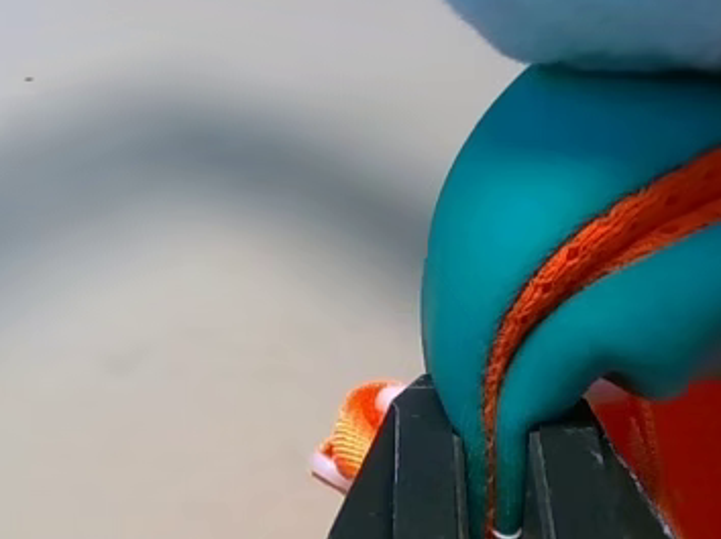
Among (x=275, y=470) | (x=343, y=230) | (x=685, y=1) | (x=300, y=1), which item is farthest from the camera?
(x=300, y=1)

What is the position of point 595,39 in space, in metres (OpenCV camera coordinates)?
(0.027, -0.026, 0.094)

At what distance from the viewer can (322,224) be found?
0.429 m

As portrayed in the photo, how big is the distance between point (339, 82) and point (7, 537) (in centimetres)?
37.3

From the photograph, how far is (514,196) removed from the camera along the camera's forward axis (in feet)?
0.323

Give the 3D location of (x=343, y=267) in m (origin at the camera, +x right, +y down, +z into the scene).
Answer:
(-0.008, 0.000, 0.403)

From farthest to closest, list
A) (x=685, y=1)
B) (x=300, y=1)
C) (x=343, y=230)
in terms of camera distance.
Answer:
1. (x=300, y=1)
2. (x=343, y=230)
3. (x=685, y=1)

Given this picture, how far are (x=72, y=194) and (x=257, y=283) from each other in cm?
11.3

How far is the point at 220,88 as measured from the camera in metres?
0.527

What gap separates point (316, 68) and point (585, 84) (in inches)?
19.05

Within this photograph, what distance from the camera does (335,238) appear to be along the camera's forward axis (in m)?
0.420

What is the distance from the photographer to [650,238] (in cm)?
9.4

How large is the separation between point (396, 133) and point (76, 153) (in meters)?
0.186

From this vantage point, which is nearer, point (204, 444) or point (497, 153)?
point (497, 153)

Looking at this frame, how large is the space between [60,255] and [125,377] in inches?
3.40

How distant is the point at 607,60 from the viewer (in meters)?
0.096

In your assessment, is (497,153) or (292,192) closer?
(497,153)

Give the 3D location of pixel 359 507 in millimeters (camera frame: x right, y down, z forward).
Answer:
(0, 29, 96)

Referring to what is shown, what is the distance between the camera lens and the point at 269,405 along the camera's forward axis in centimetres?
32.6

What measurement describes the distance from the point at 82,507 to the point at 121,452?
0.087ft

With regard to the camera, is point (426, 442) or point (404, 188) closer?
point (426, 442)

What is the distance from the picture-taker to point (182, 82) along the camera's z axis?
52.8 cm

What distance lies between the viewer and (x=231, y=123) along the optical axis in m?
0.497
